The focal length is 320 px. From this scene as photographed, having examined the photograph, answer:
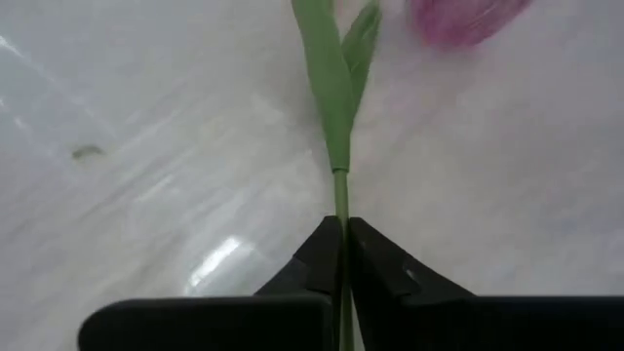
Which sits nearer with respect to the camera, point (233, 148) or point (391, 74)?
point (233, 148)

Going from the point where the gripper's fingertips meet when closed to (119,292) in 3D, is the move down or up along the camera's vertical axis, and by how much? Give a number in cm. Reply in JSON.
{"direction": "down", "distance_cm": 2.0}

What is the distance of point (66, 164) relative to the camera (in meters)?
0.126

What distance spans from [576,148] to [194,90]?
0.176m

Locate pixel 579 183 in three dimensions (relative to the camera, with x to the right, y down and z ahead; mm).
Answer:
(115, 2, 135)

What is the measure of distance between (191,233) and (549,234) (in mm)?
141

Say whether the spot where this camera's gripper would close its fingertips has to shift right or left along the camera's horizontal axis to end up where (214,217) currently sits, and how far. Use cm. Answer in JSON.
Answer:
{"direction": "left", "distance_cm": 4.9}

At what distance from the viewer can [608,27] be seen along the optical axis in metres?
0.173

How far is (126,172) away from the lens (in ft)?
0.413

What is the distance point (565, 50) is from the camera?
0.166 meters

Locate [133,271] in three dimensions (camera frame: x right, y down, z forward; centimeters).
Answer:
(-6.5, 3.3, 11.2)

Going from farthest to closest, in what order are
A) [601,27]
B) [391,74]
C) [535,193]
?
1. [601,27]
2. [391,74]
3. [535,193]

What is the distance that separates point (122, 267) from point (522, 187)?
161 mm

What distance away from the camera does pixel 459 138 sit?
0.141 m

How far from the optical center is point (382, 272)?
2.65 inches

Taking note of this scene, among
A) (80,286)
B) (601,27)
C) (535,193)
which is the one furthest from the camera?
(601,27)

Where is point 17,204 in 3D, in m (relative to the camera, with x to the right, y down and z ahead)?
(-0.113, 0.010, 0.119)

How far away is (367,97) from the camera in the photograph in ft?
0.483

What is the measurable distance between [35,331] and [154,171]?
64 mm

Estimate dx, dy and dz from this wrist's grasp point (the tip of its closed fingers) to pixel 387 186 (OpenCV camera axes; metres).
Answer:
(0.020, -0.016, 0.020)

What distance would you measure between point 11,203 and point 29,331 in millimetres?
49

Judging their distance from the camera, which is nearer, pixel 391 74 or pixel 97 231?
pixel 97 231

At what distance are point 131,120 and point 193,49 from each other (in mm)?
45

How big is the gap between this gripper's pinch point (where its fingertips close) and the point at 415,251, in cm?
3.1

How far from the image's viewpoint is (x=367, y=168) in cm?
13.3

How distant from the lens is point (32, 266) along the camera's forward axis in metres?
0.110
